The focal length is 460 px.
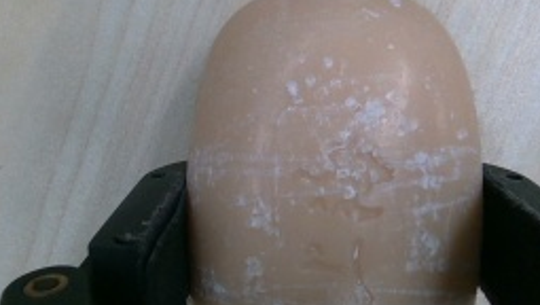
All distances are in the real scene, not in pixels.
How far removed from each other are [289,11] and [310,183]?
0.03 metres

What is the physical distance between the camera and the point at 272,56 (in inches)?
3.04

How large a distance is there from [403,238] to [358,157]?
15 millimetres

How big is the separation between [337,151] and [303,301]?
0.081 feet

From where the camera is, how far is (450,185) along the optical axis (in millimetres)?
76

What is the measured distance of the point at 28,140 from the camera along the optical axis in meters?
0.12

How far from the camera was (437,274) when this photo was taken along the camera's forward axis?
0.248ft

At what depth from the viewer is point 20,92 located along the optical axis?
119 mm

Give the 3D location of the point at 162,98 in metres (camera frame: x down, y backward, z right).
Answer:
(-0.014, -0.118, -0.027)

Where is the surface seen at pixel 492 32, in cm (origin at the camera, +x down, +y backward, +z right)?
(-3.0, -11.4, 5.6)

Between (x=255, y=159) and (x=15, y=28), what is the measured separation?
83 mm

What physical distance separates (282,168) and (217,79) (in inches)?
0.83

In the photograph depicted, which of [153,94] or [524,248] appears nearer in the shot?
[524,248]

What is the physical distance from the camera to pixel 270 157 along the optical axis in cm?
7.4

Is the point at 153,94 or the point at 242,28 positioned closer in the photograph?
the point at 242,28

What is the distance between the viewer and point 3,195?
0.393ft

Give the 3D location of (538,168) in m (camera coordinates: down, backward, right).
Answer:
(0.004, -0.114, 0.069)

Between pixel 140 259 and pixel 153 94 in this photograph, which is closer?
pixel 140 259

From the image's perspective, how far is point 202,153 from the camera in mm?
81

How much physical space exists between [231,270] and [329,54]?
1.54 inches

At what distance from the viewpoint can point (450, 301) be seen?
0.08 meters
